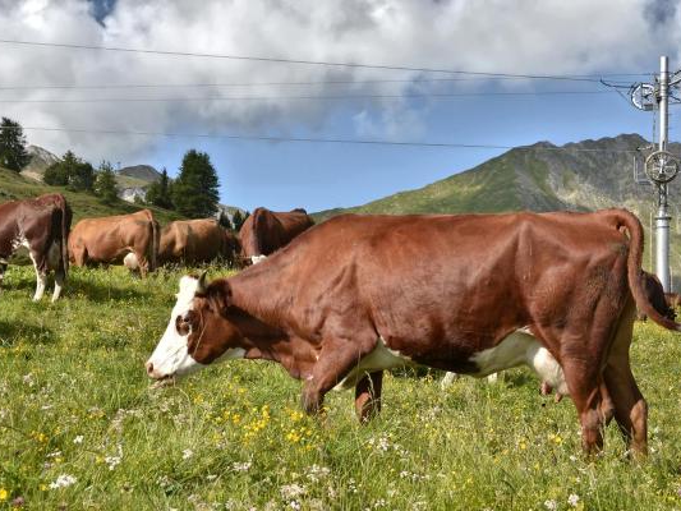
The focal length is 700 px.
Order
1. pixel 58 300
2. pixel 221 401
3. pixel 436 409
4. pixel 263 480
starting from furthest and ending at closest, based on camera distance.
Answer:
pixel 58 300 > pixel 221 401 > pixel 436 409 > pixel 263 480

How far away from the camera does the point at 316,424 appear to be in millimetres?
5341

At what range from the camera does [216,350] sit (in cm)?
758

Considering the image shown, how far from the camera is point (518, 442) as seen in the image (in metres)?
4.87

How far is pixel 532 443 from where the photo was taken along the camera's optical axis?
499cm

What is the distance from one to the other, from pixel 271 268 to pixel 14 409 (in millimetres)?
2915

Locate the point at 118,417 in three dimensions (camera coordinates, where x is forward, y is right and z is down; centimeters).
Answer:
(559, -178, 129)

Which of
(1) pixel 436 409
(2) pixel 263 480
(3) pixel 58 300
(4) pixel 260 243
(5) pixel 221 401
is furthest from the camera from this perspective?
(4) pixel 260 243

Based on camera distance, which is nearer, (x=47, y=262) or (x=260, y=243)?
(x=47, y=262)

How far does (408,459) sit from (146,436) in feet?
5.88

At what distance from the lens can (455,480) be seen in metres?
4.18

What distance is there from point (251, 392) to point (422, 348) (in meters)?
3.11

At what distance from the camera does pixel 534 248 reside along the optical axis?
6040mm

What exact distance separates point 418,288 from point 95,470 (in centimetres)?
321

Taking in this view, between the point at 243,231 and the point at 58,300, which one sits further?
the point at 243,231

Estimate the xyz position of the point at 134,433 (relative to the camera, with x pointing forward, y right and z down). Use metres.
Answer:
(5.27, -1.55, 1.34)

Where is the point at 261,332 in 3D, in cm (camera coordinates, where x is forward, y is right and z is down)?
(734, -83, 81)

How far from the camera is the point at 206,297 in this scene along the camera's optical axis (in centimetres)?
751

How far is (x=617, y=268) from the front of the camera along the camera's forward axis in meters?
5.99

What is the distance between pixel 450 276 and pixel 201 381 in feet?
13.5

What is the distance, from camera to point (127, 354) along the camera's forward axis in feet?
34.4

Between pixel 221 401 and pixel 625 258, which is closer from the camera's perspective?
pixel 625 258

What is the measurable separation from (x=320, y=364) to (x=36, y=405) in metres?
2.37
